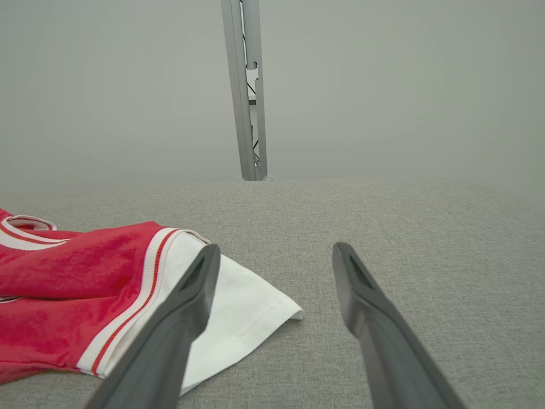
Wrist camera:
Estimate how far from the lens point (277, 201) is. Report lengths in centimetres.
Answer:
35.8 cm
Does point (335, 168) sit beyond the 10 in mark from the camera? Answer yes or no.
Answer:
yes
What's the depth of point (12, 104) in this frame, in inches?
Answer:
26.1 in
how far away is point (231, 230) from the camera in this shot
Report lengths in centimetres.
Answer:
29.2 cm
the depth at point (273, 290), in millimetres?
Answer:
193 mm
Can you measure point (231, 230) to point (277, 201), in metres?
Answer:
0.088 m
